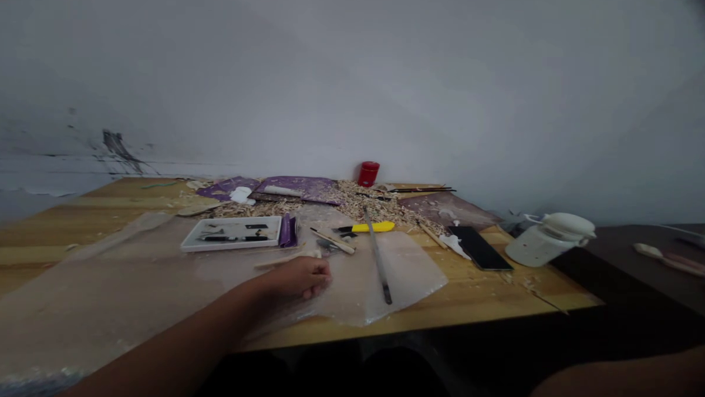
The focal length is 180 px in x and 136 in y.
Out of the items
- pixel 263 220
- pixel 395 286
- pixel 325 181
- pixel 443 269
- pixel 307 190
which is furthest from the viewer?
pixel 325 181

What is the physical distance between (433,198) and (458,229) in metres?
0.204

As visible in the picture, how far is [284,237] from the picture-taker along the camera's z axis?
1.341 feet

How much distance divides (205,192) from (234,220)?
22.6 cm

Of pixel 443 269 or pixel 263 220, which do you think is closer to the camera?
pixel 443 269

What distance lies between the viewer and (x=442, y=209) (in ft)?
2.097

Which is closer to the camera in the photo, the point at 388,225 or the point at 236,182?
the point at 388,225

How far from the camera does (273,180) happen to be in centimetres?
66.9

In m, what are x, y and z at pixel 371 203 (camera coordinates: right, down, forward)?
(0.063, 0.019, 0.616)

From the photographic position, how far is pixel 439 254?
1.489 ft

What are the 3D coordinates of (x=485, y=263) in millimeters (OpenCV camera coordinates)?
(387, 253, 561)

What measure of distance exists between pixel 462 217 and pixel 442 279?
32.0 cm

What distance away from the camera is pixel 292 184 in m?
0.647

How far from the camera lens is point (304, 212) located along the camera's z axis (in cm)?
52.1

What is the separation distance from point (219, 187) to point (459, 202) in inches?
34.04

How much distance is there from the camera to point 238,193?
546 mm

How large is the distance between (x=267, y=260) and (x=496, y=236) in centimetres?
60.3

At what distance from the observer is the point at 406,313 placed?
0.315m

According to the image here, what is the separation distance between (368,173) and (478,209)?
1.432 feet

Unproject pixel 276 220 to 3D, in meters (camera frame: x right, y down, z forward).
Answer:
(-0.198, 0.074, 0.474)

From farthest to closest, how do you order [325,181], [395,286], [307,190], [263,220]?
1. [325,181]
2. [307,190]
3. [263,220]
4. [395,286]

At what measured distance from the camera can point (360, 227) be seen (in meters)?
0.485

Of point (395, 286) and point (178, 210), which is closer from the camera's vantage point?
point (395, 286)
